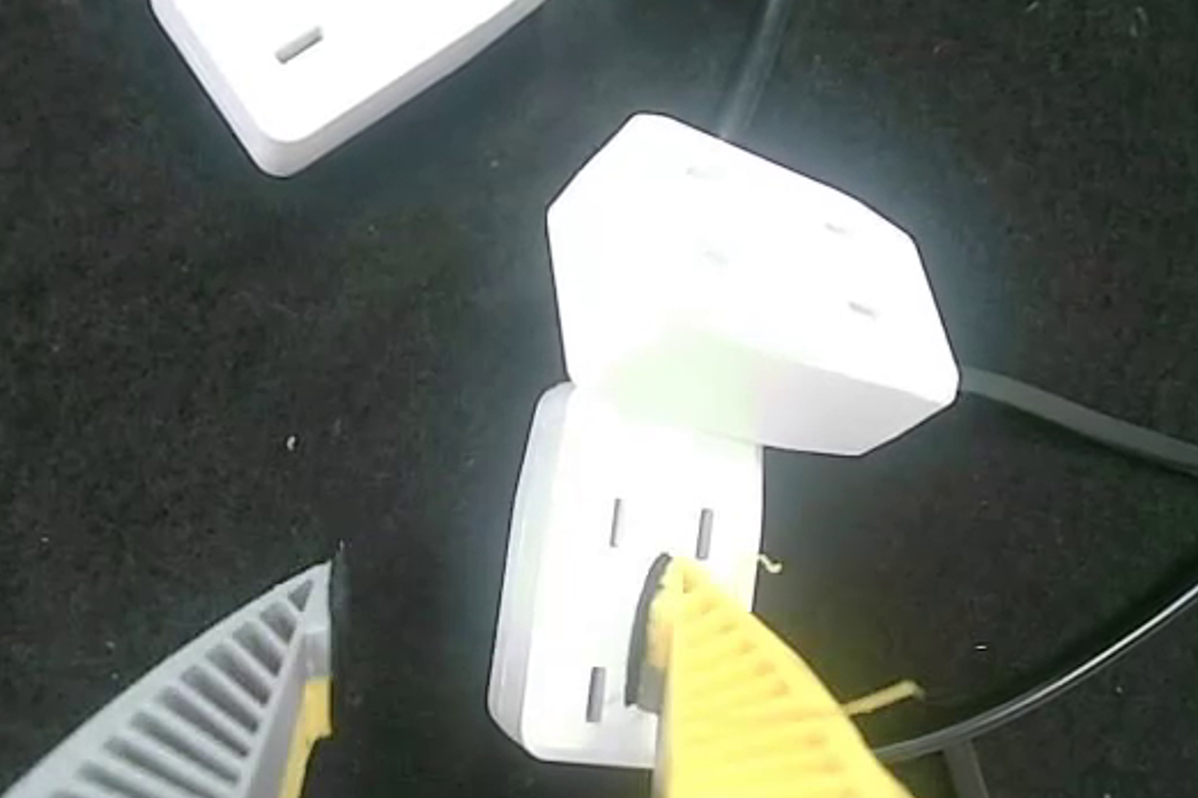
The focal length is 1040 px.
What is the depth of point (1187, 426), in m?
0.170
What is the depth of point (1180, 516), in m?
0.170
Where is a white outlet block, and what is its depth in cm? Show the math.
Location: (617, 493)
Opposite edges: (604, 765), (651, 425)
Size in the image = √((651 − 604)² + (765 − 425)²) = 343 px
Physical size ≈ 4.4 cm
Depth = focal length × physical size ÷ size in the image = 1040 × 4.4 ÷ 343 = 13.3 cm
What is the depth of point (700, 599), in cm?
12.4
